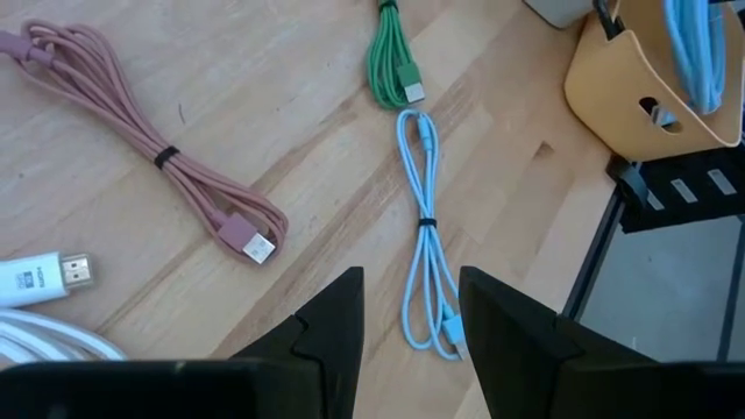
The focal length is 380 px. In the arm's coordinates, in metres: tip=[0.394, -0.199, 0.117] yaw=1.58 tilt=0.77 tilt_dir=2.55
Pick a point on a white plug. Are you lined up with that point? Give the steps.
White plug: pixel (47, 274)
Going straight down, the gripper lands at: (292, 296)
Offset right in the image ~ -0.109 m
Offset up in the image ~ 0.006 m
Image right, in the arm's axes = (cos(yaw), sin(yaw)) = (cos(1.58), sin(1.58)) = (-0.009, 1.000)
Image up, in the arm's axes = (-sin(yaw), cos(yaw)) = (-1.000, -0.009)
Move = offset right * image right + offset up * image up = -0.109 * (-0.009, 1.000) + 0.006 * (-1.000, -0.009) = (-0.005, -0.109) m
Goal = tip + move = (0.394, -0.199) + (-0.005, -0.109) = (0.389, -0.308) m
Length of the move = sqrt((-0.005)**2 + (-0.109)**2) = 0.109 m
Lined up (within 0.02 m)? 0.109 >= 0.02, so no
